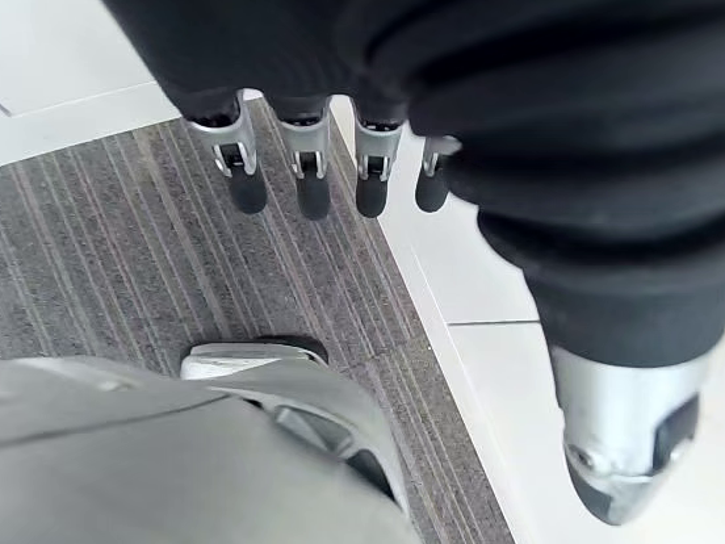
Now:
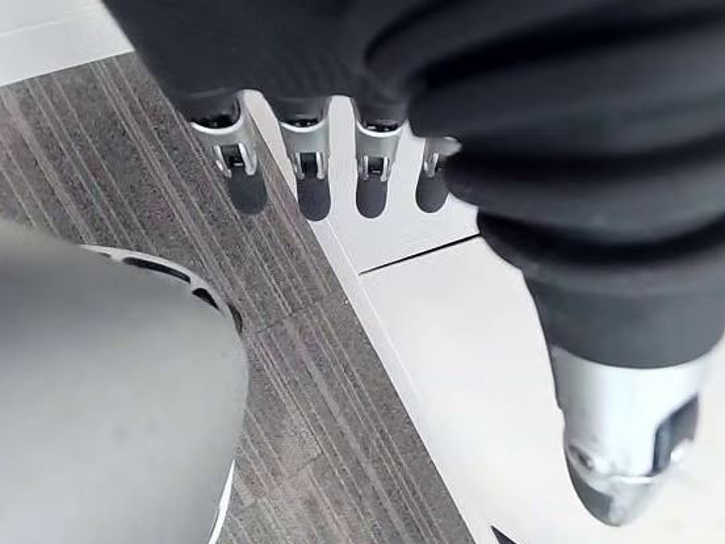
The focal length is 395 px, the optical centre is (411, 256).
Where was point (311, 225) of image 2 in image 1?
[400, 267]
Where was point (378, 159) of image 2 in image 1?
on the gripper
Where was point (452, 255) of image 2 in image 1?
hidden
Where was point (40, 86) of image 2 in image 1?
[169, 129]
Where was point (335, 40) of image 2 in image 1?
on the gripper
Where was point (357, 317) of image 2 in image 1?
[439, 364]
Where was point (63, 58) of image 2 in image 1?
hidden
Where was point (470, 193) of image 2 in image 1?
on the gripper
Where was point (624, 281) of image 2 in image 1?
on the gripper
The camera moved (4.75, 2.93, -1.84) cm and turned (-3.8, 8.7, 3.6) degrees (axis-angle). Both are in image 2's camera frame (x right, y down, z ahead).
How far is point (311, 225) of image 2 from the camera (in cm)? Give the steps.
In image 1: (400, 267)
Lens distortion: small
Without the rotation = (400, 267) rotated by (3.8, -8.7, -3.6) degrees = (339, 243)
Shift in x = 339 - 311 = 28 px
Pixels from centre = 339 - 411 = -72 px
Depth = (focal length * move right - pixels from centre * move ahead) / shift = (395 * 4.75 - (-72) * (-1.84)) / 28 = (1876.25 - 132.48) / 28 = 1743.77 / 28 = 62.3 cm
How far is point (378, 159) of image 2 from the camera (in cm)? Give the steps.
In image 1: it moves with the camera, so can't triangulate
Depth: about 15.4 cm
